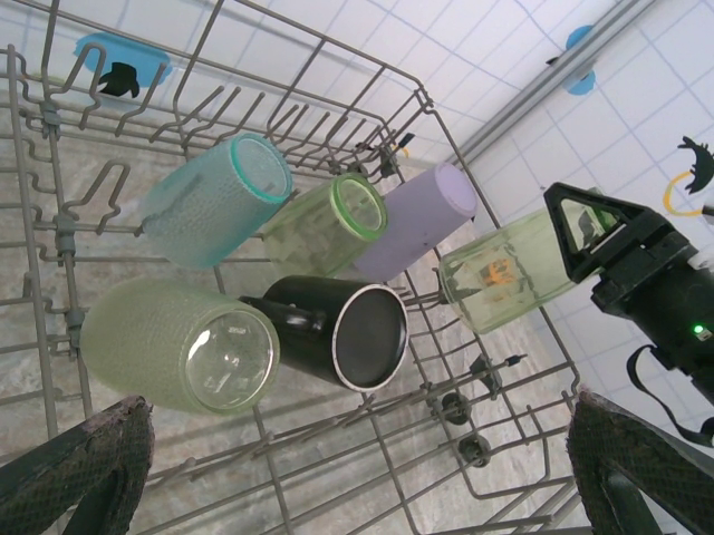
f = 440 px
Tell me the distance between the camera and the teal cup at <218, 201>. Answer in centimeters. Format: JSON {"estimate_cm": 29.4}
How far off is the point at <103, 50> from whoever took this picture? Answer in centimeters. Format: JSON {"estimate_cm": 42.2}
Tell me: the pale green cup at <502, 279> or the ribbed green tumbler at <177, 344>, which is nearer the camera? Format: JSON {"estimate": "ribbed green tumbler"}
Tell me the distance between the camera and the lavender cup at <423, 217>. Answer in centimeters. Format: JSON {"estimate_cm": 41.3}
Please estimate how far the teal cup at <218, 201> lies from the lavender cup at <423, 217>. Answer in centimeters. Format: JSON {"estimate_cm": 19.7}
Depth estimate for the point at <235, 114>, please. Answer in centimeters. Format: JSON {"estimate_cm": 56.3}
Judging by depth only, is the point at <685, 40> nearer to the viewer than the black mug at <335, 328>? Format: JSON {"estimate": false}
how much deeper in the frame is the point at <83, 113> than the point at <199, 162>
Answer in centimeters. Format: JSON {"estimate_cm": 9.2}
